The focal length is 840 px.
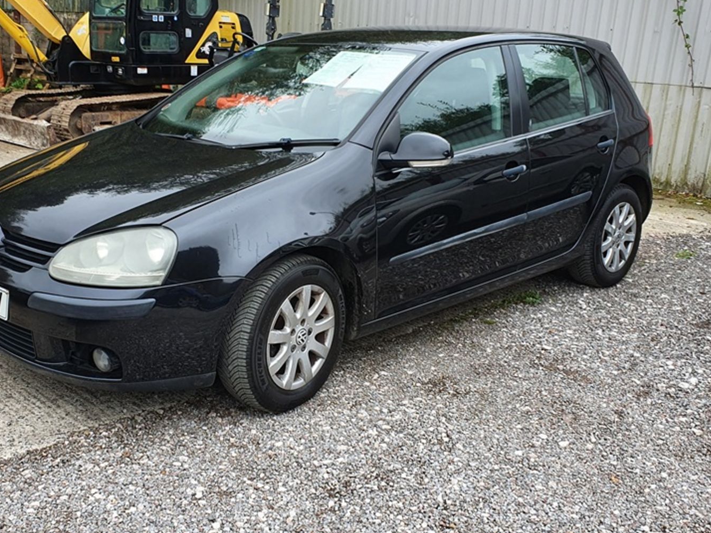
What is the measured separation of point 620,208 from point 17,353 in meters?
3.77

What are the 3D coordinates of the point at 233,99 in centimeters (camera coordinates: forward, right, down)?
(442, -65, -88)

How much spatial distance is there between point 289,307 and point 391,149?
912 millimetres

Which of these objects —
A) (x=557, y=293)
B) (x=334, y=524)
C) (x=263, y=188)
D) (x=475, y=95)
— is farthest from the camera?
(x=557, y=293)

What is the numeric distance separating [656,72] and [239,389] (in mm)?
7207

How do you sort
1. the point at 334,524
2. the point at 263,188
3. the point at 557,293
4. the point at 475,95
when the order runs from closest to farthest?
1. the point at 334,524
2. the point at 263,188
3. the point at 475,95
4. the point at 557,293

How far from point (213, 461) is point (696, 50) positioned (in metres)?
7.41

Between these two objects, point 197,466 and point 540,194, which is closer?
point 197,466

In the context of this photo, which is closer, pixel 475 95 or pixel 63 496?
pixel 63 496

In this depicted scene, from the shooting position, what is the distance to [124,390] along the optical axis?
3.21 m

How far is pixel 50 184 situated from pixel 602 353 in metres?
2.96

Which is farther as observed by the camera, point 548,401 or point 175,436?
point 548,401

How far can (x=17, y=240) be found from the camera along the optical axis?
328 centimetres

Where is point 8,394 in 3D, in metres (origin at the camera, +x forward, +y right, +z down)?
(3.52, -1.50, 0.56)

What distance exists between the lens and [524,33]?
4865mm

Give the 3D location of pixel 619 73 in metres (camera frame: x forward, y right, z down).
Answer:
(5.52, 1.68, -1.24)

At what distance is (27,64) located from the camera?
16.2 metres

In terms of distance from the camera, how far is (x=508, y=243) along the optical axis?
4.55 m

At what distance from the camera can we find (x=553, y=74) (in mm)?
4920

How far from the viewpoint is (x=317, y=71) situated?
14.2 ft

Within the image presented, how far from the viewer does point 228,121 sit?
166 inches

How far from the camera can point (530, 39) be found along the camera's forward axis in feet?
15.9

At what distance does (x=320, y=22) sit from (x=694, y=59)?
17.7ft
